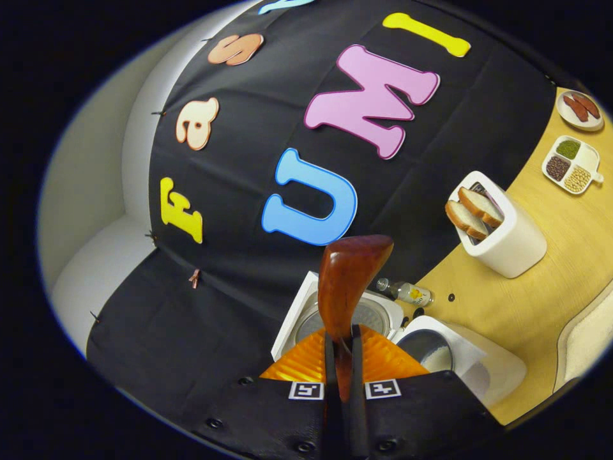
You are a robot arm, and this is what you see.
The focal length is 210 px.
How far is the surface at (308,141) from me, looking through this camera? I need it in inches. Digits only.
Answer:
22.4
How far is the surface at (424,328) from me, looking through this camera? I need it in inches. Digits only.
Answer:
11.5
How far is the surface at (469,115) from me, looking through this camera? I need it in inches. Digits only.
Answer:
13.6
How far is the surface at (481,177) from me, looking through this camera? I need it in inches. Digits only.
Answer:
11.9
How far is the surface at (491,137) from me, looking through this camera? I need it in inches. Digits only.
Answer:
13.6
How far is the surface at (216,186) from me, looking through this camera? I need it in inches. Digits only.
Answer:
29.5
